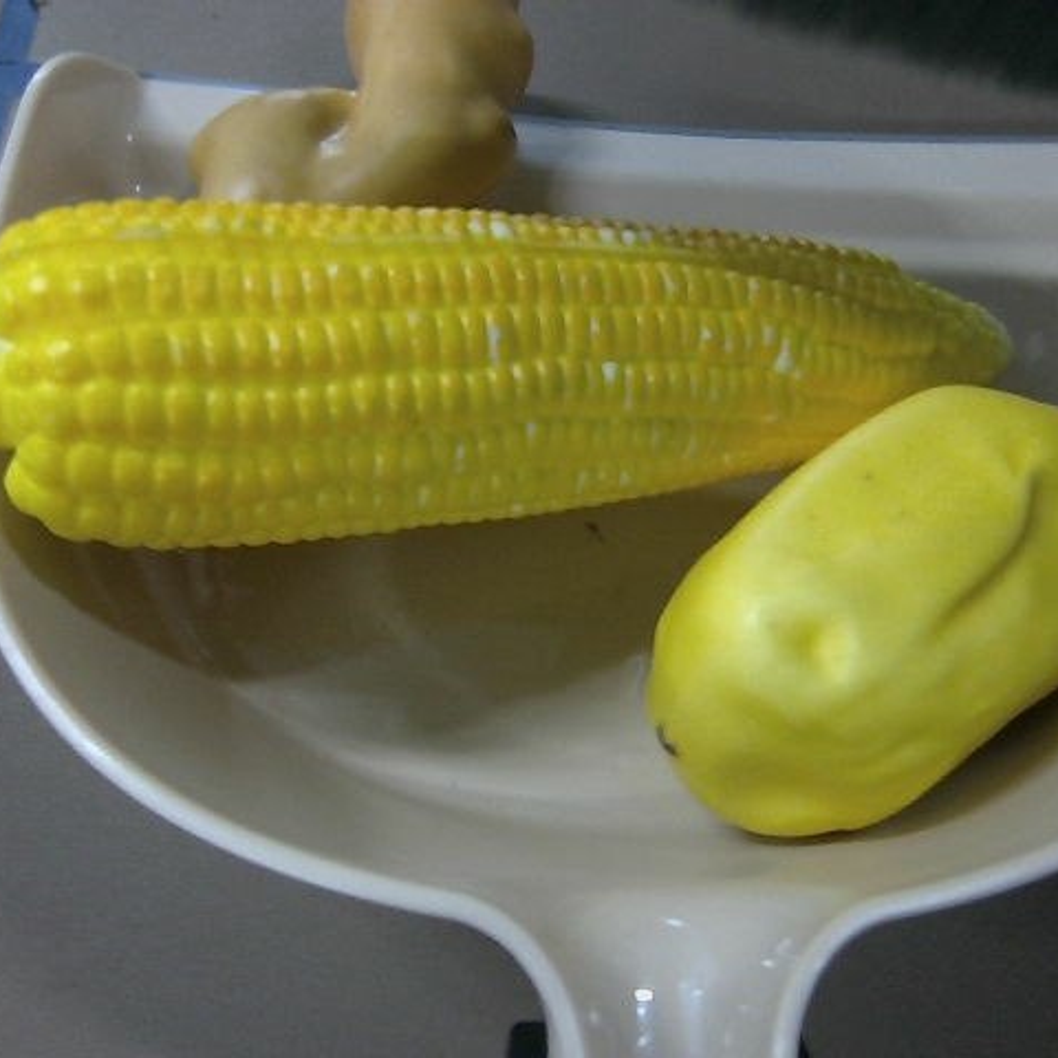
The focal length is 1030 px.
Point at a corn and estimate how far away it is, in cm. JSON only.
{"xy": [199, 373], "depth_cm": 14.1}
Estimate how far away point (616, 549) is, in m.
0.209
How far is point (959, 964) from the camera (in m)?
0.208
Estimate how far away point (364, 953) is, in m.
0.205
